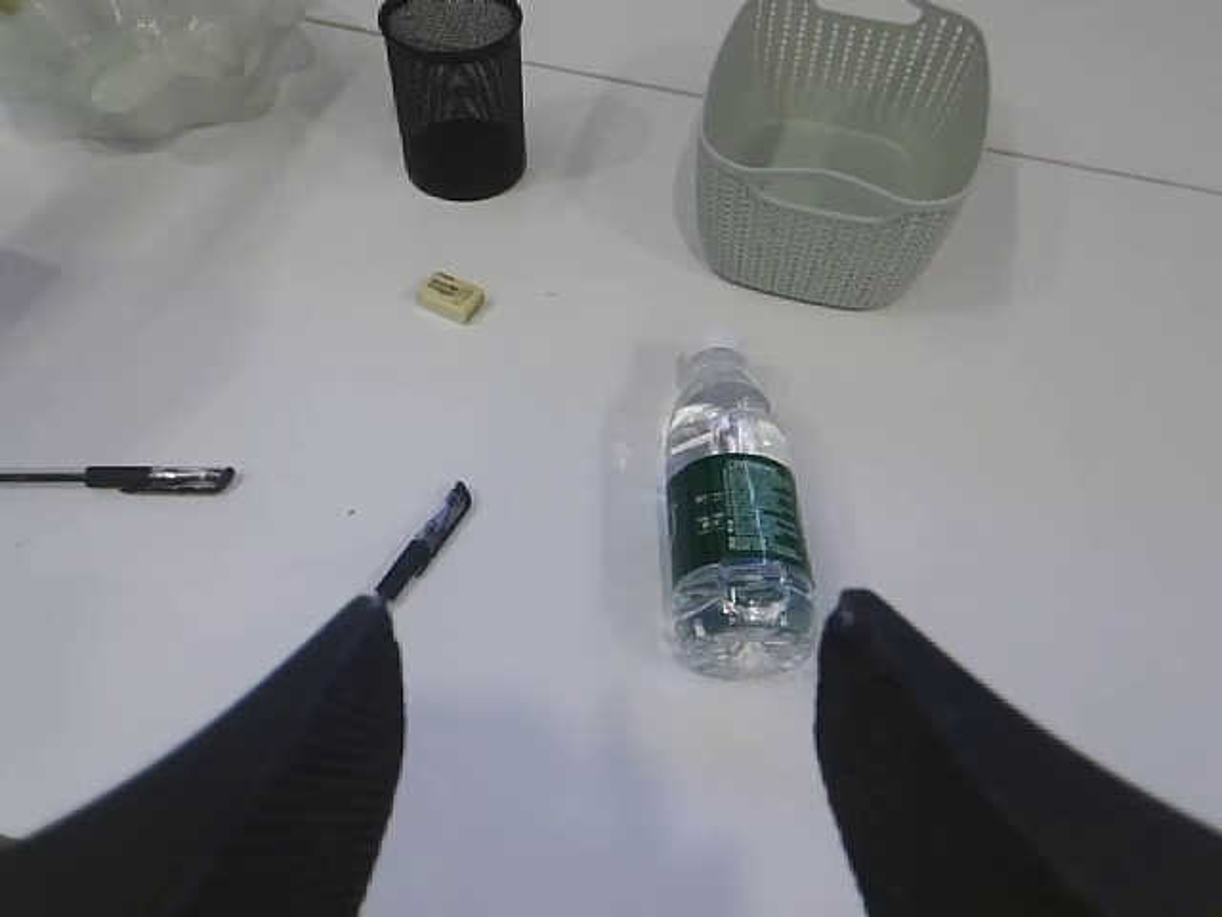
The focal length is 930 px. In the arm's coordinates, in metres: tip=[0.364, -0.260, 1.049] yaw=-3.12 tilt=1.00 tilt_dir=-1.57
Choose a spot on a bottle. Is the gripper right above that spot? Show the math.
Bottle: at (739, 562)
Spot straight below the gripper: (571, 890)
Error right in the picture ≈ 0.067 m
Error up in the picture ≈ 0.112 m
Picture right, in the arm's axes = (cos(yaw), sin(yaw)) = (cos(-3.12), sin(-3.12)) = (-1.000, -0.022)
Picture up, in the arm's axes = (-sin(yaw), cos(yaw)) = (0.022, -1.000)
Move = error right × picture right + error up × picture up = 0.067 × (-1.000, -0.022) + 0.112 × (0.022, -1.000) = (-0.065, -0.113) m
Goal = tip + move = (0.364, -0.260) + (-0.065, -0.113) = (0.299, -0.373) m
Distance to move = √((-0.065)² + (-0.113)²) = 0.130 m
Lined up (within 0.02 m)? 0.130 ≥ 0.02, so no
